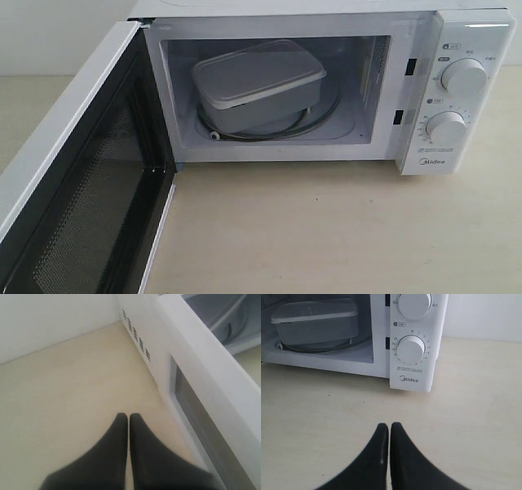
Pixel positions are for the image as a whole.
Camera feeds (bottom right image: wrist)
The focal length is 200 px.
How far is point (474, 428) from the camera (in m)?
0.34
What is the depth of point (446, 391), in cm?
42.7
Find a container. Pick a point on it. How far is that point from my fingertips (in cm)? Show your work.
Where the fingertips would meet: at (393, 440), depth: about 12.0 cm
Container: at (313, 320), depth: about 43.6 cm
Ahead = object depth - fingertip depth = 43.6 - 12.0 = 31.6 cm
Right of the fingertips: about -16.7 cm
Down from the fingertips: about -16.9 cm
Straight-line distance = sqrt(ahead^2 + right^2 + down^2) = sqrt(31.6^2 + (-16.7)^2 + (-16.9)^2) = 39.5 cm
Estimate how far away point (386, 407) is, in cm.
38.6
